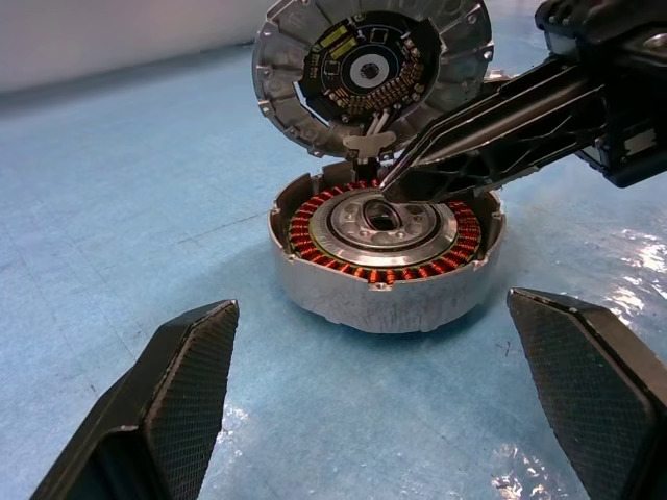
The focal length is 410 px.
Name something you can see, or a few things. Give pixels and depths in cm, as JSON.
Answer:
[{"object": "open housing", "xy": [385, 251], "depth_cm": 15.4}]

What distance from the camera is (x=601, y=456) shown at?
7.0 centimetres

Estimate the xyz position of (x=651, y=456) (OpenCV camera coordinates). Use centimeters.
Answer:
(4.7, 3.0, 6.0)

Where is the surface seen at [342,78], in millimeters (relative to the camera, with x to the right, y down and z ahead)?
(3, -72, 169)

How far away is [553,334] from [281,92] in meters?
0.13

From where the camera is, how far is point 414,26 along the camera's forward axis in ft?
0.51

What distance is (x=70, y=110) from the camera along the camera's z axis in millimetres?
345

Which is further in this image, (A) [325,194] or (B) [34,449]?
(A) [325,194]

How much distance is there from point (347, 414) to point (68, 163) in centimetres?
25.7

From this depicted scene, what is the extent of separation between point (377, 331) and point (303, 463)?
0.158 ft

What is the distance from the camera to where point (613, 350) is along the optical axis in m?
0.07

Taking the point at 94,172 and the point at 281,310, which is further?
the point at 94,172

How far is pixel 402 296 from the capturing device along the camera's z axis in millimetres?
135

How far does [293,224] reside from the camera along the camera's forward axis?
0.570 feet

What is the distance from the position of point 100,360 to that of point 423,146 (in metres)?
0.14

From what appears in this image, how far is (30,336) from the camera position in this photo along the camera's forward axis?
15.9 centimetres

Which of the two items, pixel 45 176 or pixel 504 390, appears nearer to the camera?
pixel 504 390

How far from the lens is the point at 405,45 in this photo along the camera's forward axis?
0.525ft
